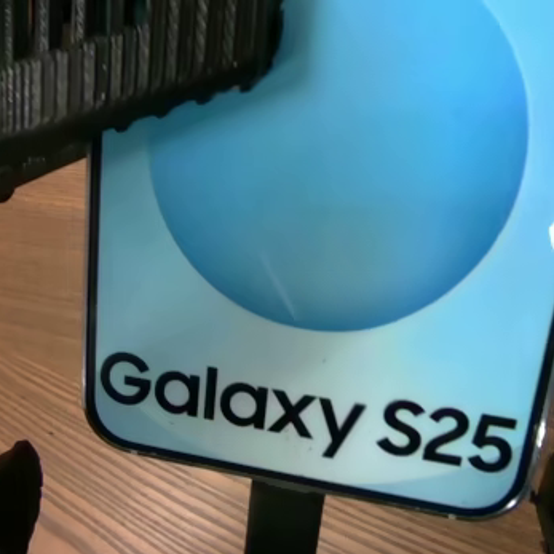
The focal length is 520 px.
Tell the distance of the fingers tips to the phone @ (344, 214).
About 0.051 m
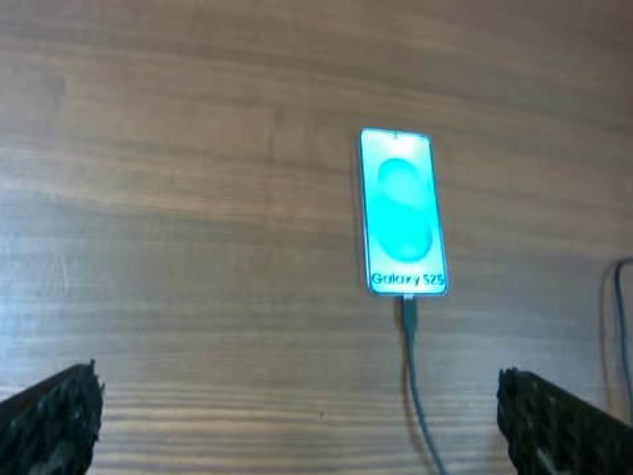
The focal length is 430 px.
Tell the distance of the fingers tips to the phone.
About 0.281 m
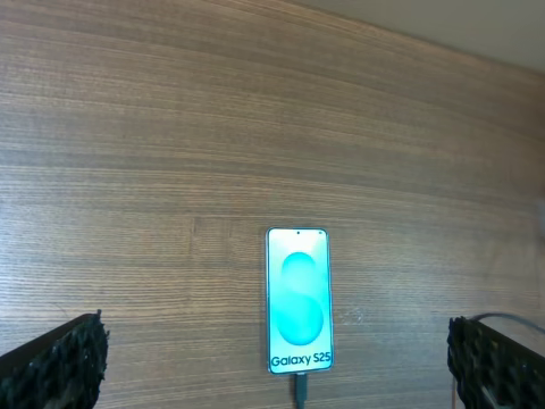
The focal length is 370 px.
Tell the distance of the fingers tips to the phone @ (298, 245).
About 0.299 m
